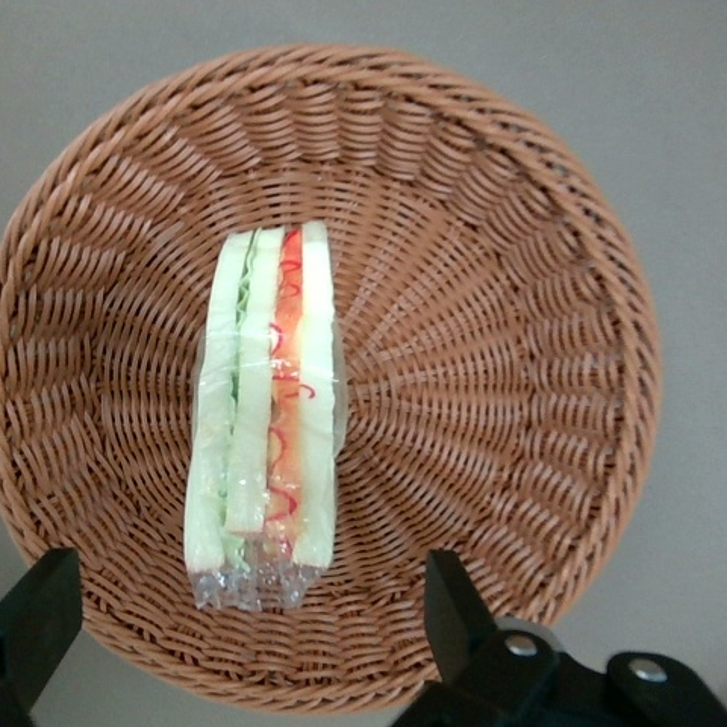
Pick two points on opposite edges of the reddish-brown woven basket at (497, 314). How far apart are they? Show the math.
Actual size ≈ 29.1 cm
Opposite edges: (15, 539), (609, 209)
Apparent size = √((609 − 15)² + (539 − 209)²) = 680 px
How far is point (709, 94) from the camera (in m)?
0.278
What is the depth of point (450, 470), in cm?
29.6
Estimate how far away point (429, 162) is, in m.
0.258
